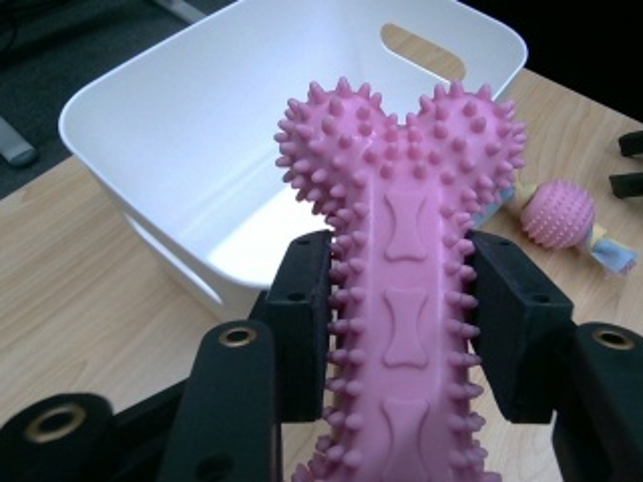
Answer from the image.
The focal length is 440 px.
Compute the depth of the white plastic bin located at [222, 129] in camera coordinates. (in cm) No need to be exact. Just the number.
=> 35
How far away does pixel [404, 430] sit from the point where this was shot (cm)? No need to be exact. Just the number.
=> 7
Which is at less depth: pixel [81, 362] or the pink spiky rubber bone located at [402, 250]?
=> pink spiky rubber bone located at [402, 250]
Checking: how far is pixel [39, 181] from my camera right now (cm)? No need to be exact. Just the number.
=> 41
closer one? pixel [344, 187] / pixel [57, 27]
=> pixel [344, 187]
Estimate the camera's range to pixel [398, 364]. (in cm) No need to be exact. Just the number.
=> 7
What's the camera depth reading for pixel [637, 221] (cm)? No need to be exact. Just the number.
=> 38
